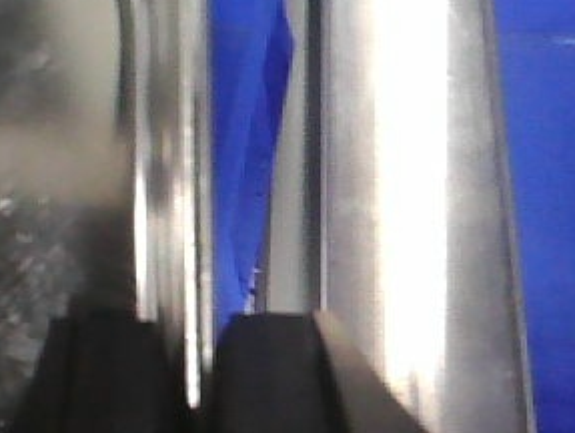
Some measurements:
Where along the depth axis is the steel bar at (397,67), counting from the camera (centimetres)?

Close to 23.3 centimetres.

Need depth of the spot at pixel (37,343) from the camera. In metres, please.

It's roughly 0.172 metres from the lens.

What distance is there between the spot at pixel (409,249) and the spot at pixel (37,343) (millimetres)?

Roughly 83 millimetres.

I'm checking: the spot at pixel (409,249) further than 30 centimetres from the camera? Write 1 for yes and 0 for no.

0

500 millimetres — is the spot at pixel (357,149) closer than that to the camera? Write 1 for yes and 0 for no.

1

